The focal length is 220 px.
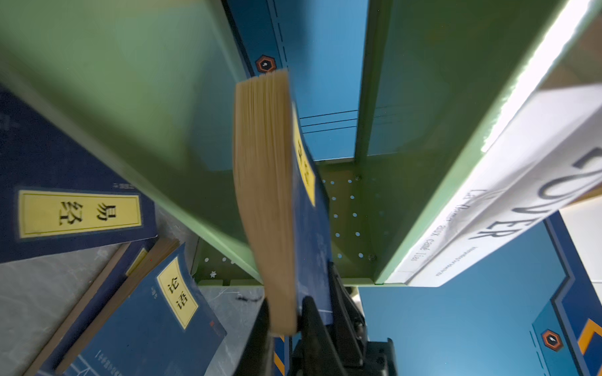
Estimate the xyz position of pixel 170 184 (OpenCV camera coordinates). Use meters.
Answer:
(-0.075, -0.002, 0.123)

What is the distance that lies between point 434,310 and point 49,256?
853mm

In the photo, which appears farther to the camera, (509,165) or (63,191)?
(63,191)

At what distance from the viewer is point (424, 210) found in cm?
13.6

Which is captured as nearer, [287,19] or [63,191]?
[63,191]

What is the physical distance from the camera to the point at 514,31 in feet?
0.21

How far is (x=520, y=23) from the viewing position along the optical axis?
0.06 metres

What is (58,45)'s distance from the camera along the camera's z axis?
0.222 feet

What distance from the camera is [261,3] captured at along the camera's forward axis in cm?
36.2

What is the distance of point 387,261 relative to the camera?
22.9 cm

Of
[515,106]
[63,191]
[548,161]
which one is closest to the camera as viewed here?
[515,106]

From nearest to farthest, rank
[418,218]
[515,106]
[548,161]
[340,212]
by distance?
[515,106], [548,161], [418,218], [340,212]

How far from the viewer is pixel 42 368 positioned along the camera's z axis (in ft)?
0.49

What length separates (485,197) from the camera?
129 mm

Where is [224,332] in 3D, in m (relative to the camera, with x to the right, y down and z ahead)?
(-0.121, 0.210, 0.348)

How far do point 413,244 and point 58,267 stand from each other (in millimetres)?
282

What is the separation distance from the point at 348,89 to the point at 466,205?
47.3 centimetres

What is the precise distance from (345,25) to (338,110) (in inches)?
8.82

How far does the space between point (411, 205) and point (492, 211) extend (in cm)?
4.2

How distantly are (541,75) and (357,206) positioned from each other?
305mm

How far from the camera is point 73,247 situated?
0.551 feet

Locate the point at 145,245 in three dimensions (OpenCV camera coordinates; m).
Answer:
(-0.176, 0.061, 0.244)
